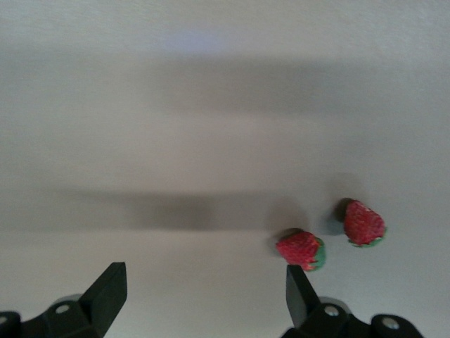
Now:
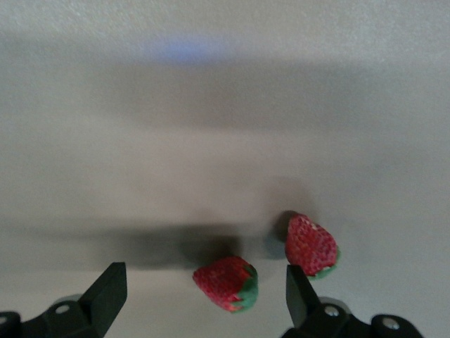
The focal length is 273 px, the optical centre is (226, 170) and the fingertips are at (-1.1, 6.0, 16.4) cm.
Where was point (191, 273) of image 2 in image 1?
[272, 245]
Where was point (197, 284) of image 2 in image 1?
[280, 251]
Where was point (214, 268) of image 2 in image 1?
[293, 240]
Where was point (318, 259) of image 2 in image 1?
[372, 232]
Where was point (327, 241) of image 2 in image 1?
[377, 219]
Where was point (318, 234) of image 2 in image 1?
[371, 214]
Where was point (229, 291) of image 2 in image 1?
[306, 256]
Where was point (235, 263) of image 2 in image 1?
[309, 236]
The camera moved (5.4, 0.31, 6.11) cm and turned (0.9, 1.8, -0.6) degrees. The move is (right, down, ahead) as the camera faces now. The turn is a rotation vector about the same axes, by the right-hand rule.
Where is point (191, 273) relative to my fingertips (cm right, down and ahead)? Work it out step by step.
In image 1: (272, 245)
Lens distortion: small
Without the rotation = (272, 245) rotated by (-0.9, -1.8, 0.6) degrees = (263, 250)
Disparity in x = 263 − 191 = 72 px
Pixels from centre = 263 − 226 = 37 px
Depth = (focal length × move right − pixels from centre × move ahead) ÷ disparity = (273 × 5.4 − 37 × 6.11) ÷ 72 = (1474.2 − 226.07) ÷ 72 = 1248.13 ÷ 72 = 17.3 cm
Right of the camera = (x − centre x) × depth ÷ focal length = (191 − 226) × 17.3 ÷ 273 = -2.2 cm
Down from the camera = (y − centre y) × depth ÷ focal length = (273 − 170) × 17.3 ÷ 273 = 6.5 cm
From the fingertips = (right, down, depth) − fingertips = (-2.2, 6.5, 17.3) − (-1.1, 6.0, 16.4) = (-1.1, 0.5, 0.9) cm
Between the fingers? maybe
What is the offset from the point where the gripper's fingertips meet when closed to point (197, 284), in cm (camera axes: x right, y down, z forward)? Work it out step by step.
In image 1: (280, 251)
Lens distortion: small
Without the rotation = (280, 251) rotated by (-0.9, -1.8, 0.6) degrees = (271, 256)
Disparity in x = 271 − 197 = 74 px
Pixels from centre = 271 − 226 = 45 px
Depth = (focal length × move right − pixels from centre × move ahead) ÷ disparity = (273 × 5.4 − 45 × 6.11) ÷ 74 = (1474.2 − 274.95) ÷ 74 = 1199.25 ÷ 74 = 16.2 cm
Right of the camera = (x − centre x) × depth ÷ focal length = (197 − 226) × 16.2 ÷ 273 = -1.7 cm
Down from the camera = (y − centre y) × depth ÷ focal length = (284 − 170) × 16.2 ÷ 273 = 6.8 cm
From the fingertips = (right, down, depth) − fingertips = (-1.7, 6.8, 16.2) − (-1.1, 6.0, 16.4) = (-0.6, 0.8, -0.2) cm
Between the fingers? yes
